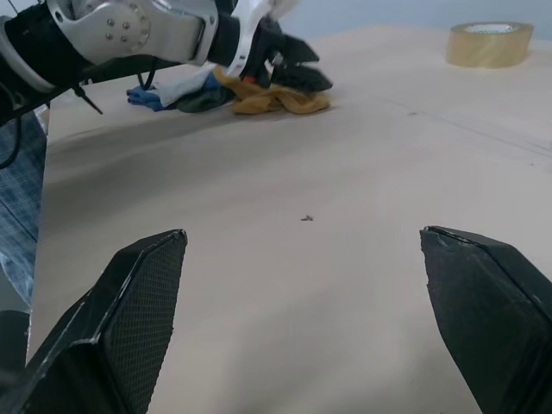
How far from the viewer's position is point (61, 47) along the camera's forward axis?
0.280 metres

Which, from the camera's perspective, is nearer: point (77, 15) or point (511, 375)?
point (511, 375)

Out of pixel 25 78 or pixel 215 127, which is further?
pixel 215 127

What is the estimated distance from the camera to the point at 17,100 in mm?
300

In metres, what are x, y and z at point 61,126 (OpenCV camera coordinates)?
(-0.308, -0.118, 0.489)

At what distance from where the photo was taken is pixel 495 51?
0.454m

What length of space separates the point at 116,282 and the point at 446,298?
77 millimetres

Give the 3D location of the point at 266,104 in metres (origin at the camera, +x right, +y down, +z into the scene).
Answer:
(-0.007, -0.120, 0.396)

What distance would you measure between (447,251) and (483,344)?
2.3 cm

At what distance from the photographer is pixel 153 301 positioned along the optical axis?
0.076 metres

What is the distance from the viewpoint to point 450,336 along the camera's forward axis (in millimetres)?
81

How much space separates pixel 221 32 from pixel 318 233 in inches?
8.98

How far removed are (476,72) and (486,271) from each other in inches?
19.43

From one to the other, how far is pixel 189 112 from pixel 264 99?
0.110 metres

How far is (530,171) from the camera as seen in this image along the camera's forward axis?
255mm

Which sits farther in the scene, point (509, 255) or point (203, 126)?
point (203, 126)

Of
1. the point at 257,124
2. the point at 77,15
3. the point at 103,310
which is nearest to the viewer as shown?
the point at 103,310

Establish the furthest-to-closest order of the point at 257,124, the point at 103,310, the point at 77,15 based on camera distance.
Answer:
1. the point at 257,124
2. the point at 77,15
3. the point at 103,310

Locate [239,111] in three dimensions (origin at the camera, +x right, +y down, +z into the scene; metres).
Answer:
(-0.039, -0.114, 0.405)

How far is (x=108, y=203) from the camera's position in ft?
0.927

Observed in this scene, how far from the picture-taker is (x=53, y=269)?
8.80 inches

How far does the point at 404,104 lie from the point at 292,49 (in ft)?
0.462

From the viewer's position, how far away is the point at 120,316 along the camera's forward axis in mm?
61
